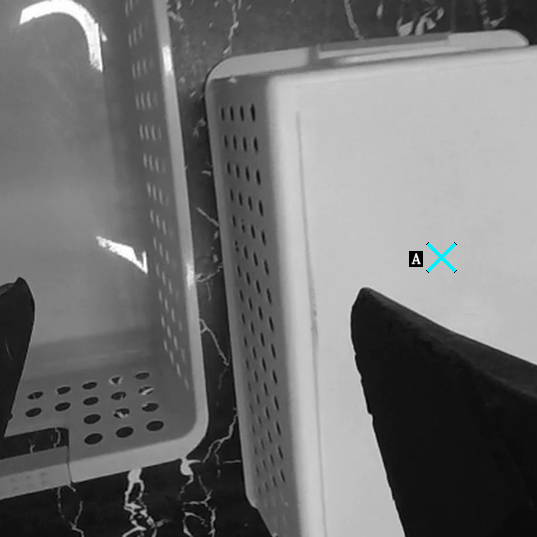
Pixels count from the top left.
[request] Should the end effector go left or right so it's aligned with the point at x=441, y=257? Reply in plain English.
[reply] The answer is right.
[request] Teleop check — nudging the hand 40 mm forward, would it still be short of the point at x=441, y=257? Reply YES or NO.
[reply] YES
